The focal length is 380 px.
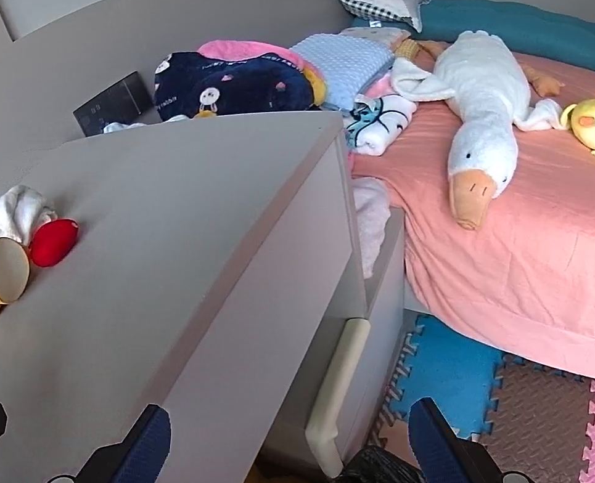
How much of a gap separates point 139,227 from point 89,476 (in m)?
0.229

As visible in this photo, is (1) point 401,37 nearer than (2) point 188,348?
No

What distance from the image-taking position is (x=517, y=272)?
66.6 centimetres

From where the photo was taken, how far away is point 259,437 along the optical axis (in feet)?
0.930

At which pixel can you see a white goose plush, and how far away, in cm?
[480, 105], 73.9 cm

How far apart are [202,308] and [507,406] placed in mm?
872

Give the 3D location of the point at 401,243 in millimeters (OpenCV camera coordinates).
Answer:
(204, -1, 727)

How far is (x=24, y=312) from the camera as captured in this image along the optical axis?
0.234 meters

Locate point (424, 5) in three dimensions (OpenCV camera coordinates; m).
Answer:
(0.589, -1.150, 1.473)

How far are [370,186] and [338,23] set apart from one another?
4.087ft

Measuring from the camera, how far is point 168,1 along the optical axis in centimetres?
69.5

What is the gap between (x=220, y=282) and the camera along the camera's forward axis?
8.44 inches

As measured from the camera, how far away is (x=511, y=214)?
0.629 metres

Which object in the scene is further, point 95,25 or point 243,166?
point 95,25

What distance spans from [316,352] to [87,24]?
70.6cm

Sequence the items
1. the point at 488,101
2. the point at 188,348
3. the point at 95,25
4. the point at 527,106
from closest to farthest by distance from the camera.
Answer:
the point at 188,348 < the point at 95,25 < the point at 488,101 < the point at 527,106

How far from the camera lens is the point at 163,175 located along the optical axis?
0.327 meters

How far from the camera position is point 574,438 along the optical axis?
25.23 inches
